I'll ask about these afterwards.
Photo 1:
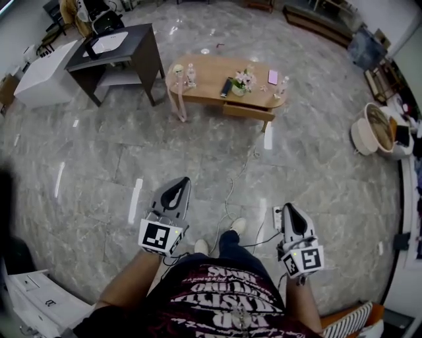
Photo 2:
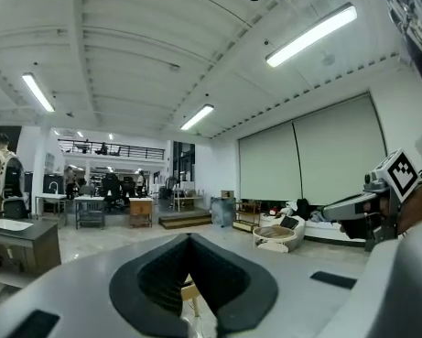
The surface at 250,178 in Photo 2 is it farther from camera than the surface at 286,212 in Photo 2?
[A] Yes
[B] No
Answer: A
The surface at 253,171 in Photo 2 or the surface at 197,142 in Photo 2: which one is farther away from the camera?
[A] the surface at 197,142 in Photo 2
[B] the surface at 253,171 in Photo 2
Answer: A
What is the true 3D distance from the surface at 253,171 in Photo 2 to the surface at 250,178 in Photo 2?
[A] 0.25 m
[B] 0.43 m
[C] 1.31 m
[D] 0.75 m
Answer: A
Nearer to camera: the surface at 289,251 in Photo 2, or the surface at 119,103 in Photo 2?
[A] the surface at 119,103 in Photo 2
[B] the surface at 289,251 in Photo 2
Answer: B
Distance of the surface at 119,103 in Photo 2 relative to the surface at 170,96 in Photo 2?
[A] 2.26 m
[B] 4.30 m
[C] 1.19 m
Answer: C
